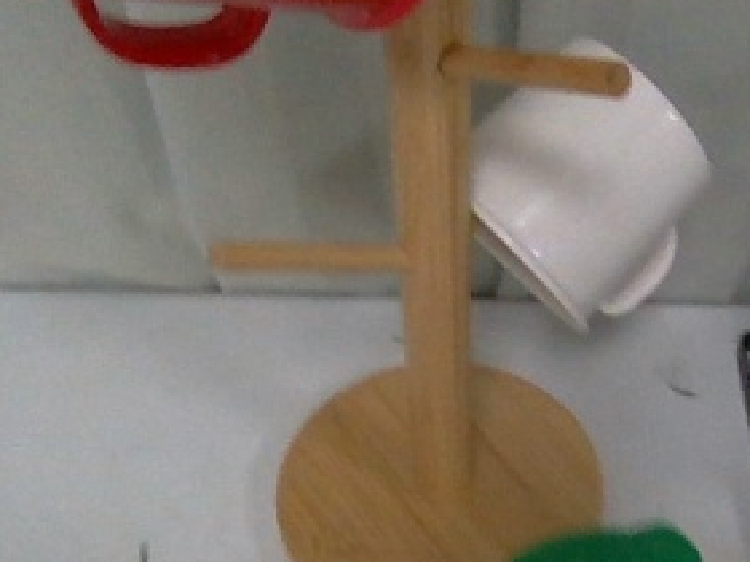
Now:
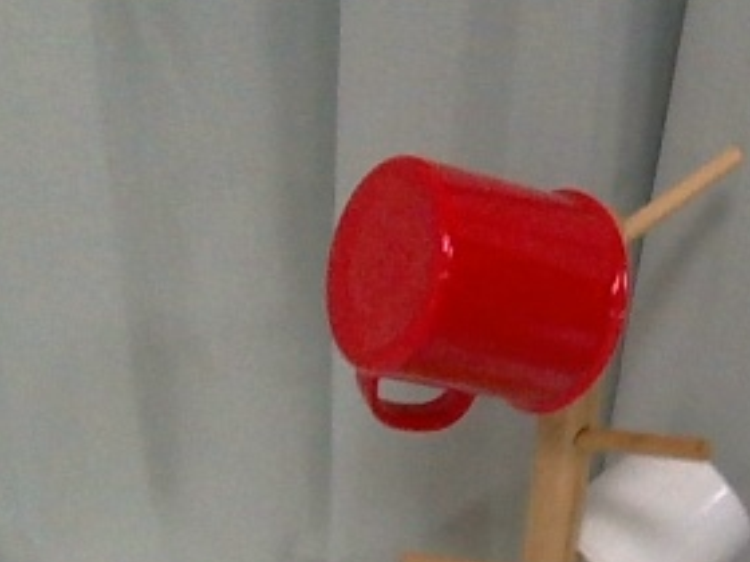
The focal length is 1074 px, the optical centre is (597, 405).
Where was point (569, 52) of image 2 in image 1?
out of view
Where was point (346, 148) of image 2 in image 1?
out of view
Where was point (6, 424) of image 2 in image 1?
out of view
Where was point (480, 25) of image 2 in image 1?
out of view
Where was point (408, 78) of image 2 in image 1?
out of view
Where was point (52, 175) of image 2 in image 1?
out of view
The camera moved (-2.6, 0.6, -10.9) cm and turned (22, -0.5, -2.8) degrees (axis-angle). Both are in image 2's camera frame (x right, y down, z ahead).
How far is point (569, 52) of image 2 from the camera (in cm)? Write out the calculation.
Match in image 1: out of view, so can't triangulate
Depth ~ 39.0 cm
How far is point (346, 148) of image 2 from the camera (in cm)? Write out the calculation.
Match in image 1: out of view, so can't triangulate
Depth ~ 40.5 cm
